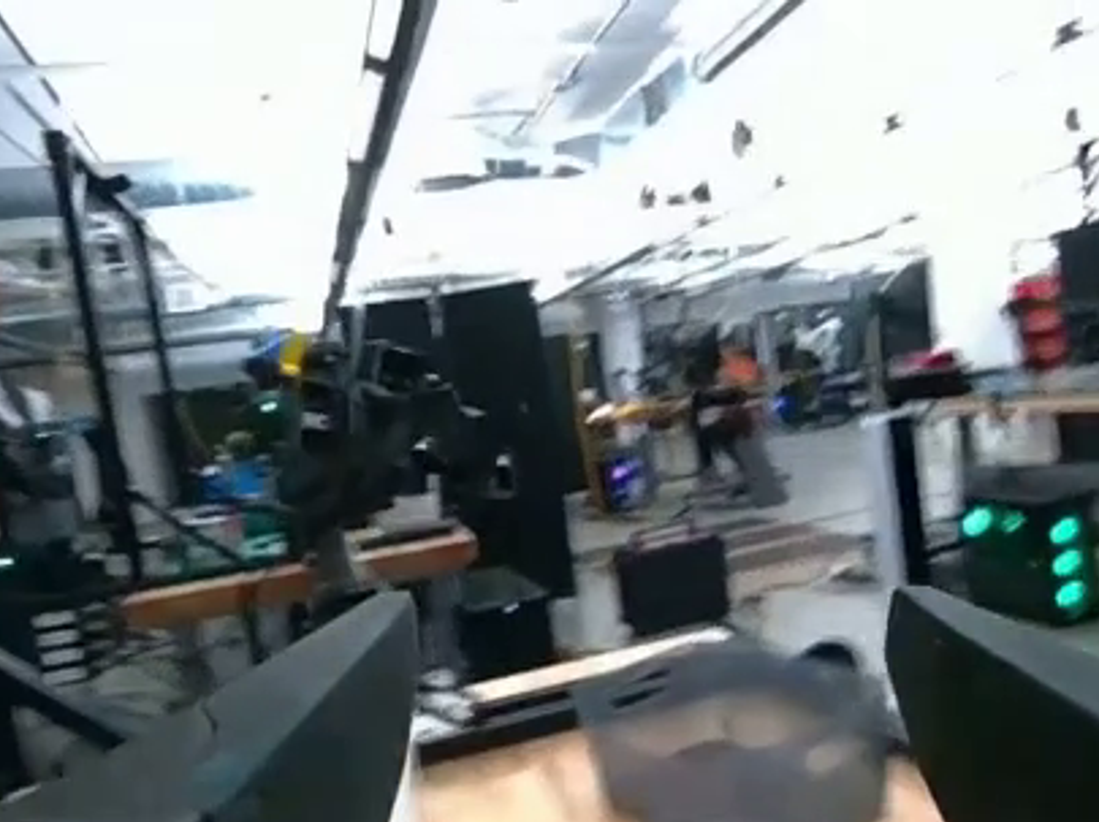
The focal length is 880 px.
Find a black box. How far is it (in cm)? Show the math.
Location: (674, 560)
Edges: (619, 588), (725, 567)
Size in the image = sqrt((725 - 619)^2 + (588 - 567)^2) = 108 px
Real size ≈ 46.9 cm
Distance = focal length * real size / size in the image = 880 * 46.9 / 108 = 382.1 cm
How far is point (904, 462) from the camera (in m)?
3.399
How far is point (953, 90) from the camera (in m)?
4.740
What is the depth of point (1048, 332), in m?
3.578
